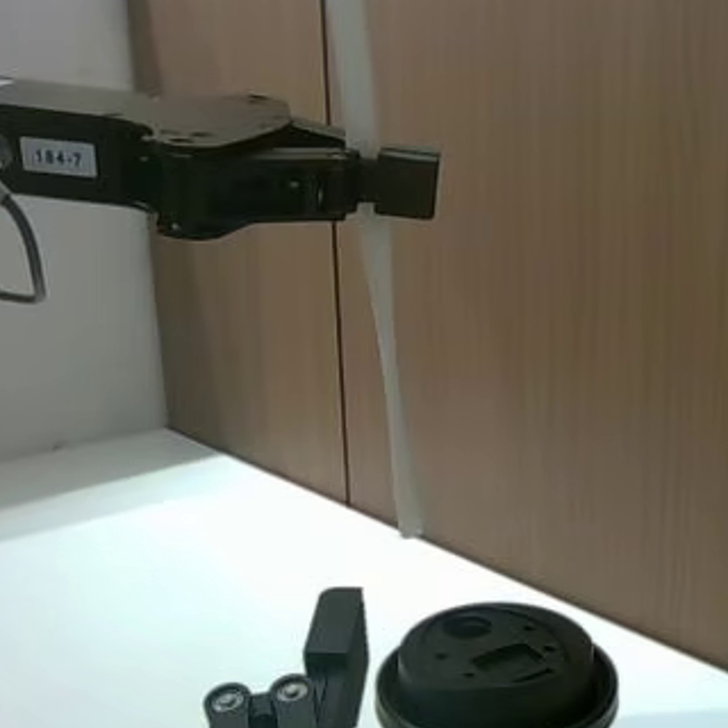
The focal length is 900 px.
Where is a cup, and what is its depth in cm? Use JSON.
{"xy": [497, 704], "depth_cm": 29.7}
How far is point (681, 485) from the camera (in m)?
0.511
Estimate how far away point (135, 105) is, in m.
0.258
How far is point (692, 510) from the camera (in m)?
0.510
